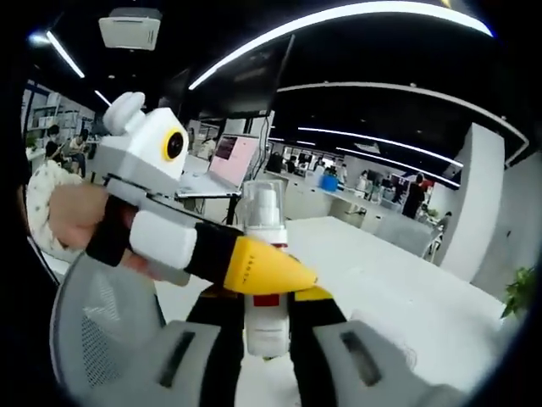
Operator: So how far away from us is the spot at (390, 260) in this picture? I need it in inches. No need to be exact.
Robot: 26 in
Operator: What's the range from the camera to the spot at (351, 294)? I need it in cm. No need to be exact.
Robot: 41 cm
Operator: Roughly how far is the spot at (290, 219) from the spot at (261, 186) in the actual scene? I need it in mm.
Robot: 3076 mm
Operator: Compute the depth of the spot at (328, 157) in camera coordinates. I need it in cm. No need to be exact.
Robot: 519 cm
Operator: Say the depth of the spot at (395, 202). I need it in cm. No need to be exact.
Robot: 277 cm
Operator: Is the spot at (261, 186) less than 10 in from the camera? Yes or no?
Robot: Yes
